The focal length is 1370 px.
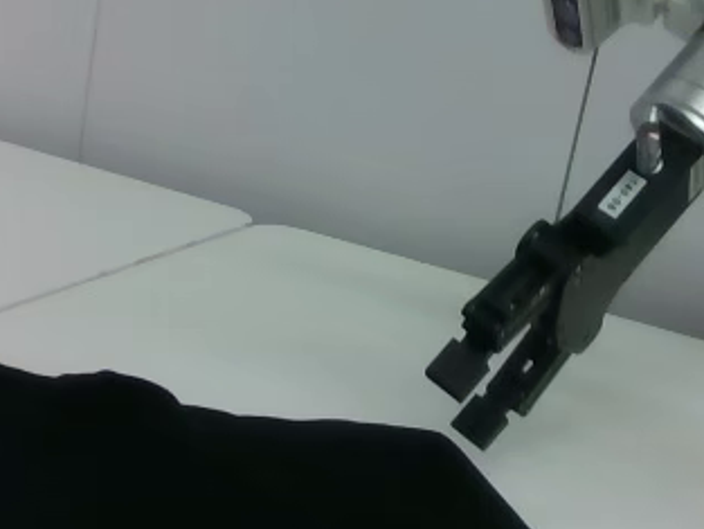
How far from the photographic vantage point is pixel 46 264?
751 mm

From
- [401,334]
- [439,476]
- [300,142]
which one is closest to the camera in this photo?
[439,476]

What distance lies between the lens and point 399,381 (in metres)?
0.681

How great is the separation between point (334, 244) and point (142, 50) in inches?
7.69

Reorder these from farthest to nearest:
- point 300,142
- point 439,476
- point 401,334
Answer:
point 300,142
point 401,334
point 439,476

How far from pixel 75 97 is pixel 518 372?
1.656 feet

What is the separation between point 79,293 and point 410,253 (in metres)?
0.269

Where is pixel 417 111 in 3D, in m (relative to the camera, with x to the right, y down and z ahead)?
(0.042, -0.100, 0.890)

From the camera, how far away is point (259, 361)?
67.5 centimetres

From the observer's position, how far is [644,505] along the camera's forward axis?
0.588m

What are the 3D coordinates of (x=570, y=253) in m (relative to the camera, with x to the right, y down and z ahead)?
(0.085, -0.004, 0.536)

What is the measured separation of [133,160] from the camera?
0.970 m

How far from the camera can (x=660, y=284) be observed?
848mm

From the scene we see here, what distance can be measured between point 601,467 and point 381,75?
1.182ft

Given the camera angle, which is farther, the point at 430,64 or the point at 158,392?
the point at 430,64

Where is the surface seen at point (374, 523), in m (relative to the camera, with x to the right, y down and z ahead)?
(0.008, 0.094, 0.500)

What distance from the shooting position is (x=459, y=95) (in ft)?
2.877

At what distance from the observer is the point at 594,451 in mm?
634

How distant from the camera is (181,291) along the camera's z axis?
2.474 feet

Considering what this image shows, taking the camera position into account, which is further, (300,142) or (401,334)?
(300,142)

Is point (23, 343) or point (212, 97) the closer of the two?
point (23, 343)

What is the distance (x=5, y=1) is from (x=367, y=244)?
314mm

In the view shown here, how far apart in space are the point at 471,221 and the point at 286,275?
0.146m
